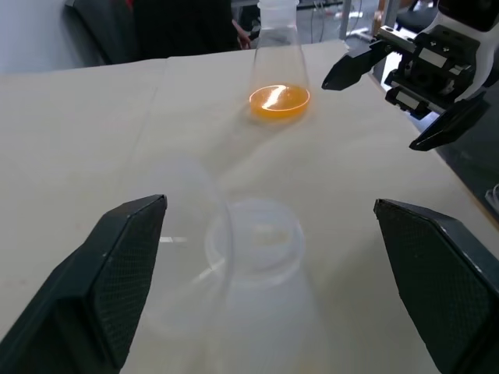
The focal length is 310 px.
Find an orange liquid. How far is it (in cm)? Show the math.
Pixel: (279, 99)
Endpoints: (249, 102), (308, 102)
Span in pixels = 308 - 249 = 59 px
Real span: about 8.6 cm
Depth = focal length * real span / span in pixels = 310 * 8.6 / 59 = 45.2 cm
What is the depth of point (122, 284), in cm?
6.7
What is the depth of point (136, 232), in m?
0.07
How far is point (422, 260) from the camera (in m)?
0.07
